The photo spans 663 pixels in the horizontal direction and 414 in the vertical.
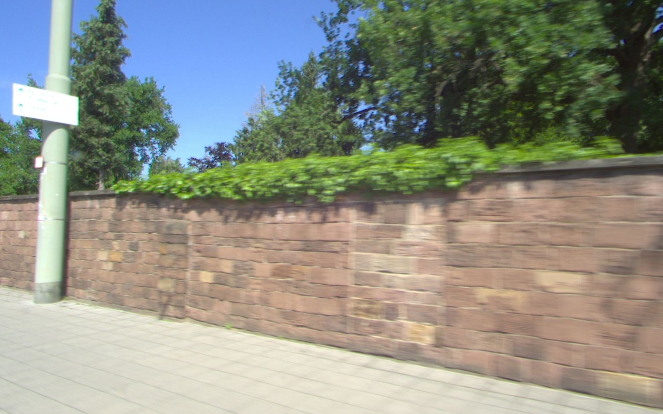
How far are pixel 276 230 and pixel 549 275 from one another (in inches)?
126

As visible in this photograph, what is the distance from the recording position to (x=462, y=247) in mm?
4224

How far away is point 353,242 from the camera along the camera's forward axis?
4.95m

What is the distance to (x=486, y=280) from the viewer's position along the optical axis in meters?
4.09

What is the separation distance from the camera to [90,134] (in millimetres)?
19013

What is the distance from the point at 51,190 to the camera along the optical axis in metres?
8.65

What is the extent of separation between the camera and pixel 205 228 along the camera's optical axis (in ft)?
21.0

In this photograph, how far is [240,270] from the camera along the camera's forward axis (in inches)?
233

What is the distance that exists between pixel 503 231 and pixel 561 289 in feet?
2.24

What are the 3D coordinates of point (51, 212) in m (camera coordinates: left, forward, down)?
(5.50, 8.85, 0.10)

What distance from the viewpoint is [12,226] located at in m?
9.96

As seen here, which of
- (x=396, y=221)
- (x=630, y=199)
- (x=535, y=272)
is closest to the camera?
(x=630, y=199)

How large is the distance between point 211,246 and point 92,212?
10.5 ft

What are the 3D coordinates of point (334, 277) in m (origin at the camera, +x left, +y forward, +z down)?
(-0.04, 5.05, 0.79)

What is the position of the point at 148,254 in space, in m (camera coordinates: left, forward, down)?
(2.83, 6.89, 0.71)

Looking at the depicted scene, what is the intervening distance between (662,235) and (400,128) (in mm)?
8503

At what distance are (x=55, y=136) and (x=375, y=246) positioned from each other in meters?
7.23

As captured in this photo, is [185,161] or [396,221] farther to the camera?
[185,161]

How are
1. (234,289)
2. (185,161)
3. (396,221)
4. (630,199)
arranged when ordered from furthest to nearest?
(185,161) → (234,289) → (396,221) → (630,199)

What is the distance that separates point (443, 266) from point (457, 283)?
0.74 ft

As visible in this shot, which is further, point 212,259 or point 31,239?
point 31,239

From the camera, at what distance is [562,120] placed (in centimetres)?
743
